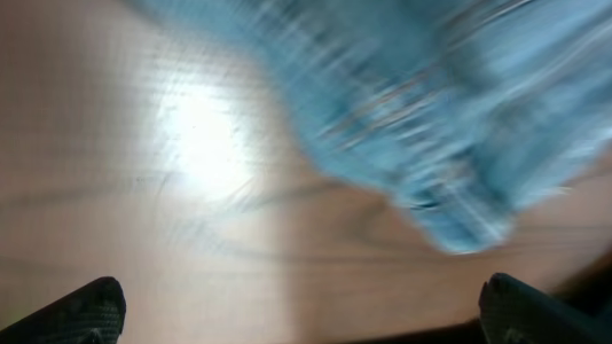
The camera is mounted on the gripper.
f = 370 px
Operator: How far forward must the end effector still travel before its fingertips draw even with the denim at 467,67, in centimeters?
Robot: 10.3 centimeters
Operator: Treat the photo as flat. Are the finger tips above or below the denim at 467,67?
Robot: below
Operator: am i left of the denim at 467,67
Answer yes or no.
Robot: yes
